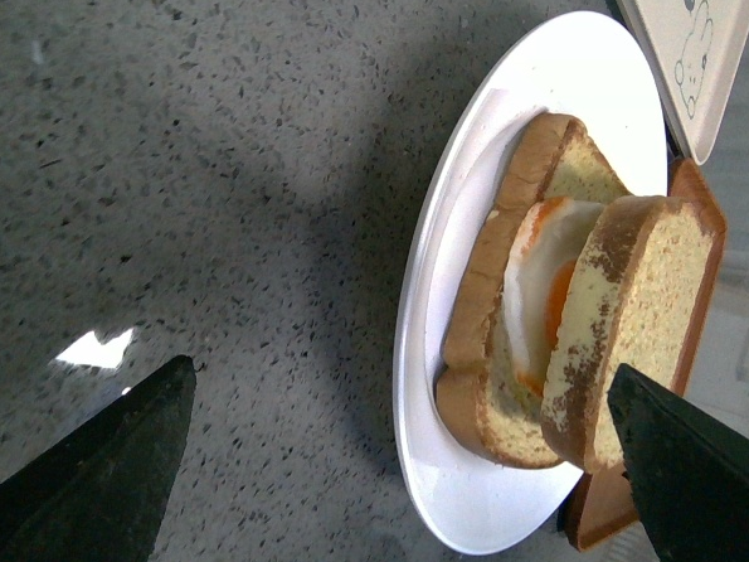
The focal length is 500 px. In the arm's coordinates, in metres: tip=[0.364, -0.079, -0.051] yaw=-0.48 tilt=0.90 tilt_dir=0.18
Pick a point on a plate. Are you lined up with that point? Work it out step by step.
Plate: at (580, 66)
Going straight down, the gripper lands at: (240, 342)
Gap right in the image ≈ 0.118 m
Gap up in the image ≈ 0.102 m
Image right, in the arm's axes = (cos(yaw), sin(yaw)) = (cos(-0.48), sin(-0.48)) = (0.887, -0.462)
Image up, in the arm's axes = (-sin(yaw), cos(yaw)) = (0.462, 0.887)
Move = gap right × image right + gap up × image up = 0.118 × (0.887, -0.462) + 0.102 × (0.462, 0.887) = (0.152, 0.036) m
New position = tip + move = (0.364, -0.079) + (0.152, 0.036) = (0.516, -0.043) m
Length of the move = √(0.152² + 0.036²) = 0.156 m
Lined up (within 0.02 m)? 0.156 ≥ 0.02, so no
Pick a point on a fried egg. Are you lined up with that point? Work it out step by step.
Fried egg: at (555, 229)
Going straight down, the gripper lands at: (240, 342)
Gap right in the image ≈ 0.105 m
Gap up in the image ≈ 0.038 m
Image right, in the arm's axes = (cos(yaw), sin(yaw)) = (cos(-0.48), sin(-0.48)) = (0.887, -0.462)
Image up, in the arm's axes = (-sin(yaw), cos(yaw)) = (0.462, 0.887)
Move = gap right × image right + gap up × image up = 0.105 × (0.887, -0.462) + 0.038 × (0.462, 0.887) = (0.111, -0.015) m
New position = tip + move = (0.364, -0.079) + (0.111, -0.015) = (0.475, -0.094) m
Length of the move = √(0.111² + (-0.015)²) = 0.112 m
Lined up (within 0.02 m)? 0.112 ≥ 0.02, so no
